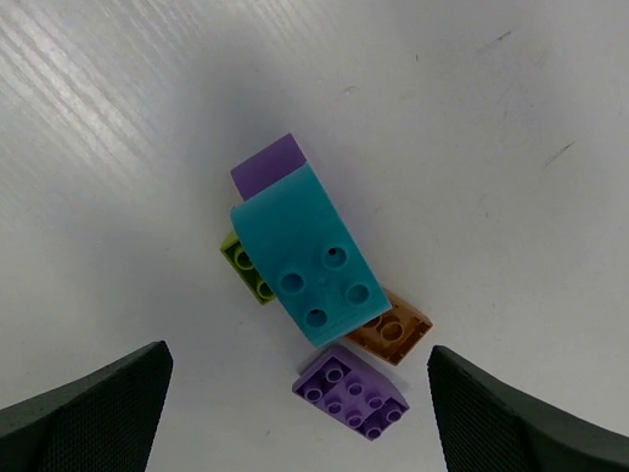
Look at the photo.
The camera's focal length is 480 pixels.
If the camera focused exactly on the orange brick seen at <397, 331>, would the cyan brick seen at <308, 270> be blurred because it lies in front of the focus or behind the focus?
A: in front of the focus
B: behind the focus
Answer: A
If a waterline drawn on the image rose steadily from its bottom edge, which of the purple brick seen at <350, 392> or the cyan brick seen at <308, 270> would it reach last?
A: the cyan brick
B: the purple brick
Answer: A
